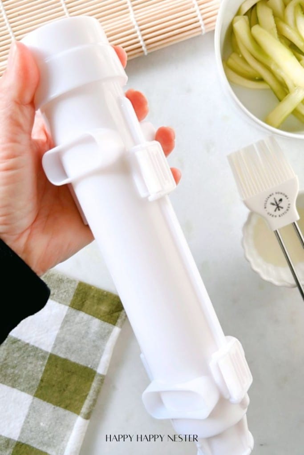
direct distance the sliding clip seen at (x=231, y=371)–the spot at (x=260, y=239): 5.8 inches
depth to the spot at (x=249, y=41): 21.7 inches
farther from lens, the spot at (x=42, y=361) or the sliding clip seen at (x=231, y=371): The spot at (x=42, y=361)
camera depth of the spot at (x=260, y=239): 22.4 inches
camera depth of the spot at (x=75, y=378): 23.0 inches
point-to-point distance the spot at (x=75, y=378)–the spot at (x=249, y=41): 11.8 inches
